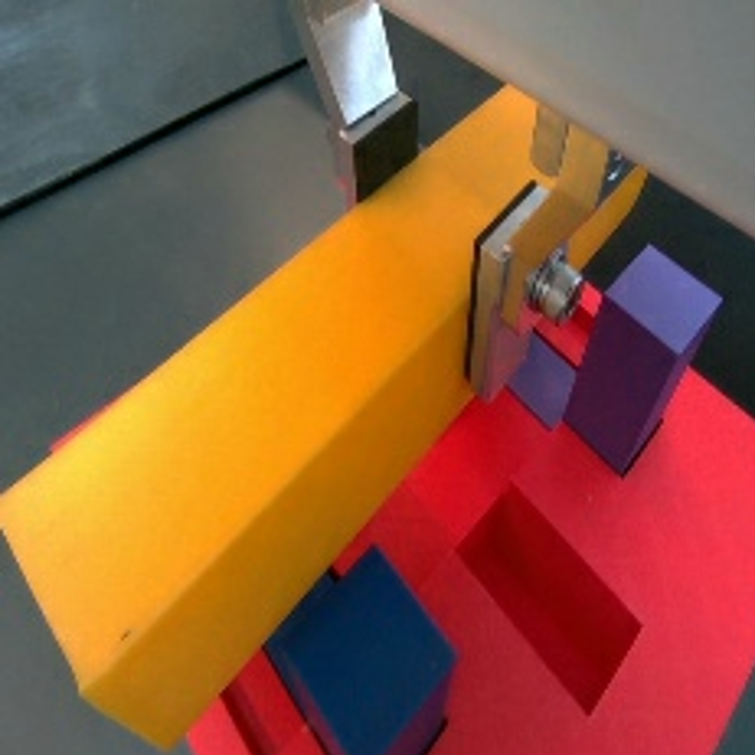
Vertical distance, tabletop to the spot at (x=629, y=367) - 9.2 centimeters.
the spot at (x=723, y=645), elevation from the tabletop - 5.4 centimeters.
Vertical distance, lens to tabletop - 22.9 centimeters.
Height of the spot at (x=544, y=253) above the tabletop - 16.2 centimeters.
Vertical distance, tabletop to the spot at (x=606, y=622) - 3.6 centimeters.
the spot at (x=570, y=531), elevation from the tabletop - 5.3 centimeters.
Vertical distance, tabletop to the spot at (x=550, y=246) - 16.3 centimeters.
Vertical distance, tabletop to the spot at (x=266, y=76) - 0.0 centimeters.
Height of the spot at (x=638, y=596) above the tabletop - 5.3 centimeters.
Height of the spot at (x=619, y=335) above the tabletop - 9.9 centimeters.
